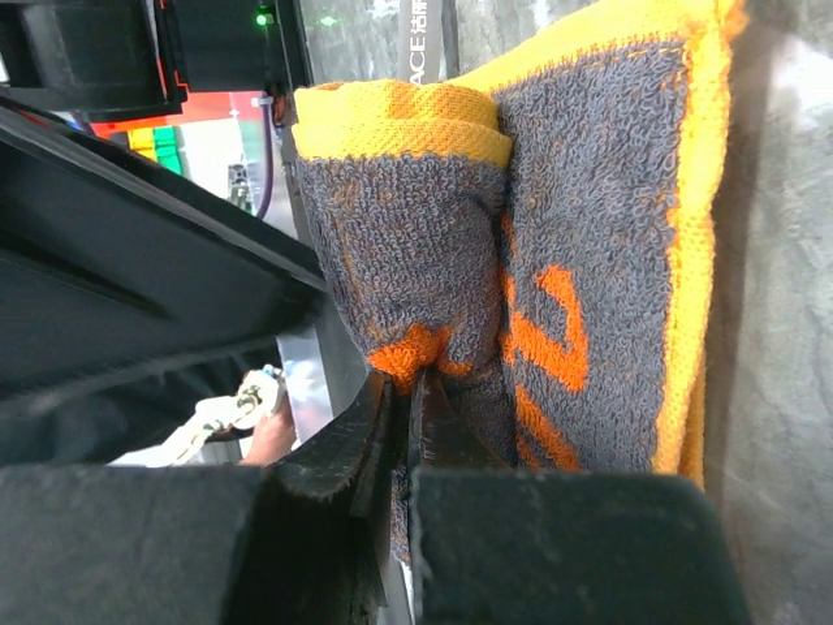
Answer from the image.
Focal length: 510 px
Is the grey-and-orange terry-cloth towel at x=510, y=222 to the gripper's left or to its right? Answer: right
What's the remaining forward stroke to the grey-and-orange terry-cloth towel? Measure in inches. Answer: about 0.5 inches
